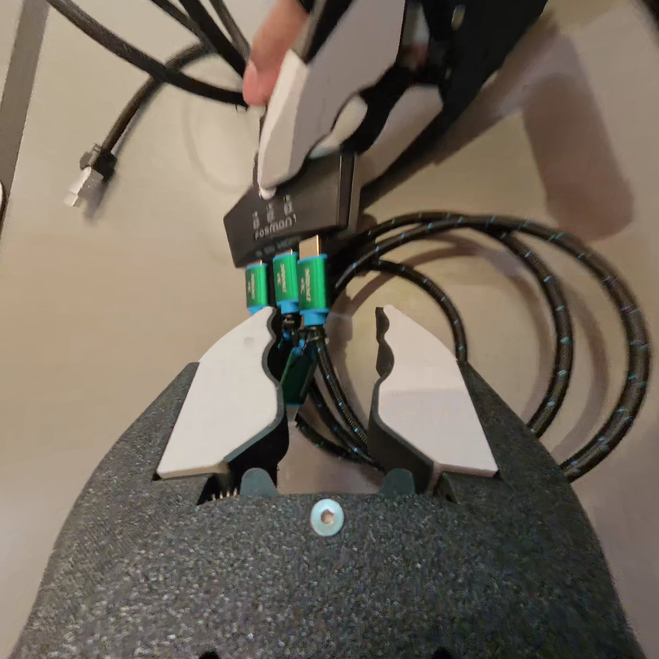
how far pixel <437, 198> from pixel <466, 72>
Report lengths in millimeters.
~55 mm
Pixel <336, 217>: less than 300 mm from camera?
Yes
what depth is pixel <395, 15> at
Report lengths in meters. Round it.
~0.10 m
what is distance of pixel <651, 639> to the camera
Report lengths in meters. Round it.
~0.12 m
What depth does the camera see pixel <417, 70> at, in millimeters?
~133 mm
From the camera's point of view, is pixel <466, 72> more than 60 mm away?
Yes
